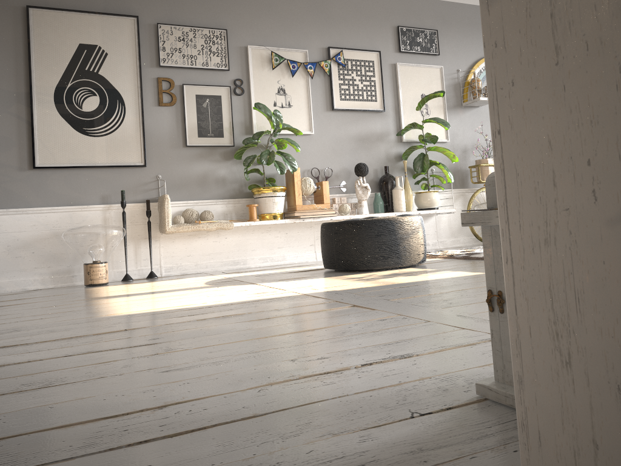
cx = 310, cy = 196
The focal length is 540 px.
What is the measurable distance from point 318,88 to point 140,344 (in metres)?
3.76

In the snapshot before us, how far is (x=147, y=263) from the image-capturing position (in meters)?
4.27

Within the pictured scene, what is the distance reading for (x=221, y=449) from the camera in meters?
0.79

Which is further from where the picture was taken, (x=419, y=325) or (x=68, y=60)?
(x=68, y=60)

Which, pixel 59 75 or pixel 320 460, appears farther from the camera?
pixel 59 75

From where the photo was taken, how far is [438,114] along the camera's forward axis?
18.3ft

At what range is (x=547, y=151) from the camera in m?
0.51

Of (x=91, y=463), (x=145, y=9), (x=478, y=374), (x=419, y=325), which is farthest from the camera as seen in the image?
(x=145, y=9)

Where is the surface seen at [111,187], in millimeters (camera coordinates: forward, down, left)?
(4207, -67, 1562)

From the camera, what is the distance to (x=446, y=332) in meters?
1.47

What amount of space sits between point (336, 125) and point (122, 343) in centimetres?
371

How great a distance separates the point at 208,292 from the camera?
9.58 ft

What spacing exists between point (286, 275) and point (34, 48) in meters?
2.55

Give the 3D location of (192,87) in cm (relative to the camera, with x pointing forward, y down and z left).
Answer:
(452, -92, 99)

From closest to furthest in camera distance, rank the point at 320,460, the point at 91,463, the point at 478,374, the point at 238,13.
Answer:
the point at 320,460 → the point at 91,463 → the point at 478,374 → the point at 238,13

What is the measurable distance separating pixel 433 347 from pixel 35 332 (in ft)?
4.82

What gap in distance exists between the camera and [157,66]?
14.5ft

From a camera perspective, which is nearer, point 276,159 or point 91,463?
point 91,463

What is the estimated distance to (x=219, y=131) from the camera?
4.58m

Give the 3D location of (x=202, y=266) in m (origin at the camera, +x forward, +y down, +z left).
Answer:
(4.44, 0.58, 0.89)

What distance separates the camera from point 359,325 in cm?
167

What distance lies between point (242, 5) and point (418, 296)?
350 cm

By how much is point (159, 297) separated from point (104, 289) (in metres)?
0.84
